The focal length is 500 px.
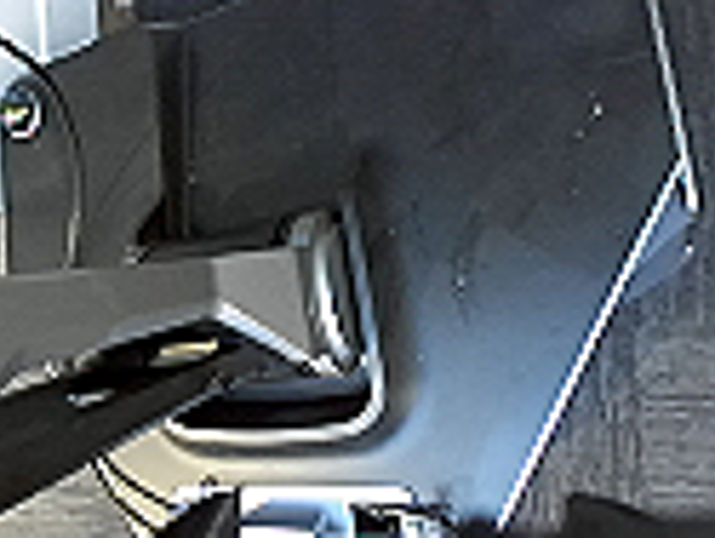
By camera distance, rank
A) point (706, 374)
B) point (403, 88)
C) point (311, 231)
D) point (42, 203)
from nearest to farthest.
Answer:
point (311, 231)
point (403, 88)
point (42, 203)
point (706, 374)

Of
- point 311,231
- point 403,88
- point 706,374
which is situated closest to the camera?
point 311,231

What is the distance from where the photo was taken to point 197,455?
1.465 feet

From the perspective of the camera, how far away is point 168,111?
496 millimetres

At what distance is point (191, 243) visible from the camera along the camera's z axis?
0.398 m

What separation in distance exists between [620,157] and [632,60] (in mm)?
68

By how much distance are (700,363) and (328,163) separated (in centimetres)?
50.6

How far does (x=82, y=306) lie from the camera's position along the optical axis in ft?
0.578

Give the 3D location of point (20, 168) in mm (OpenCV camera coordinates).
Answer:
(-380, -113, 533)

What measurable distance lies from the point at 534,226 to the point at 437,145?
0.097 metres

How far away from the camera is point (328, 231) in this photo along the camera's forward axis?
36.3 cm

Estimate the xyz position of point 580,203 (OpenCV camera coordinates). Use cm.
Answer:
(15.9, -4.7, 37.1)

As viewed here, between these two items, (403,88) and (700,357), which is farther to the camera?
(700,357)

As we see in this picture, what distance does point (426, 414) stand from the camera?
0.395 meters

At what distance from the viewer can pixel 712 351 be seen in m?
0.615

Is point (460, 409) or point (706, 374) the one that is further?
point (706, 374)

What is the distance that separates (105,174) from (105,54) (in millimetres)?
128

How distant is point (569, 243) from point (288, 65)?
0.303 m

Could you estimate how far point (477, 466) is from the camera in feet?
1.258

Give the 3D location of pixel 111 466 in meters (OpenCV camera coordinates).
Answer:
(-0.242, 0.194, 0.470)

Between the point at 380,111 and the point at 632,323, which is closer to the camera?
the point at 380,111

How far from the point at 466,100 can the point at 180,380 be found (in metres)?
0.299

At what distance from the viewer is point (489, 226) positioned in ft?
1.274
